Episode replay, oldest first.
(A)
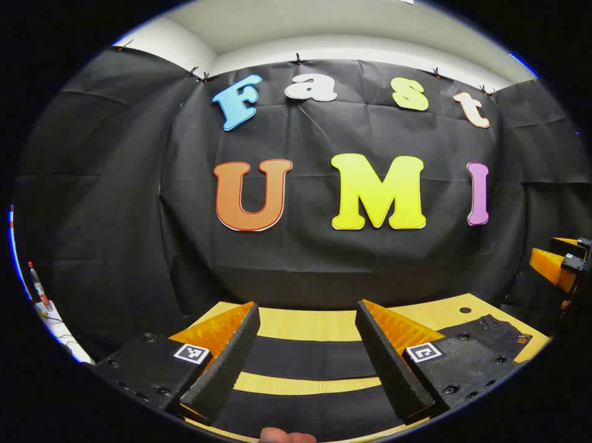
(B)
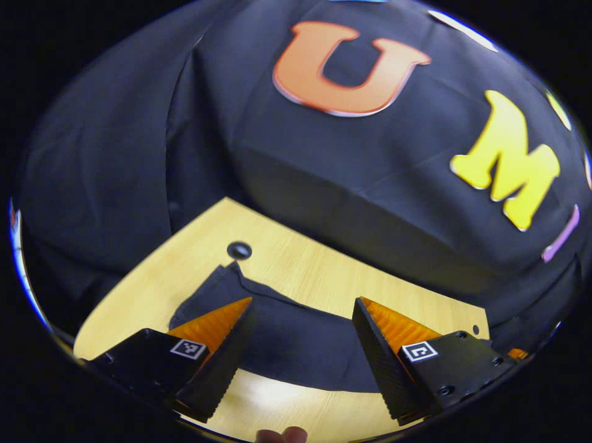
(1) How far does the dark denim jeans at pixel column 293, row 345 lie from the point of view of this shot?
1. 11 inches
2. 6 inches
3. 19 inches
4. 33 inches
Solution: 1.
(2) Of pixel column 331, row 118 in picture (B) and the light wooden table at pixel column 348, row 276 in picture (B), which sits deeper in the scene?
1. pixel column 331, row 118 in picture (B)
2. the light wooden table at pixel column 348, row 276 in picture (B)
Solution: 2.
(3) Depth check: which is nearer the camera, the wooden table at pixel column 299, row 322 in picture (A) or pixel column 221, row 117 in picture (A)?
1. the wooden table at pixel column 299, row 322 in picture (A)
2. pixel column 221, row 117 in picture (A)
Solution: 1.
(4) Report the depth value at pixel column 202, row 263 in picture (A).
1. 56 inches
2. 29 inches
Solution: 2.
